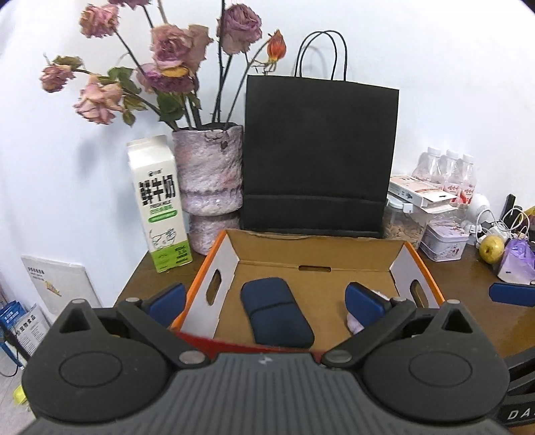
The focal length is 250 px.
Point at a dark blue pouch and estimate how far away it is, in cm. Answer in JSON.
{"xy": [276, 311], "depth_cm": 30.9}
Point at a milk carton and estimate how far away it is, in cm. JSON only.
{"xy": [161, 204], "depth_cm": 37.4}
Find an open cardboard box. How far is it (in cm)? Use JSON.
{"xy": [318, 256], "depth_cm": 42.3}
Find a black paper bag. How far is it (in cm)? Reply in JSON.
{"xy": [319, 157], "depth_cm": 38.6}
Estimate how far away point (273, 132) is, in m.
0.372
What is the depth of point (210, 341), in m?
0.221
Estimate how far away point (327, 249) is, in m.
0.414
